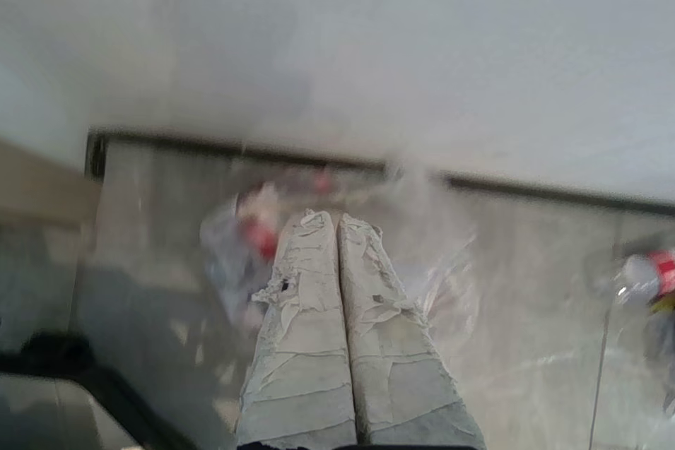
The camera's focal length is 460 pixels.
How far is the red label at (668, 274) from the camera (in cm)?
65.7
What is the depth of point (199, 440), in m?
0.705
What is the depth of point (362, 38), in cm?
33.5
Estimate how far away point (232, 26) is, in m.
0.345
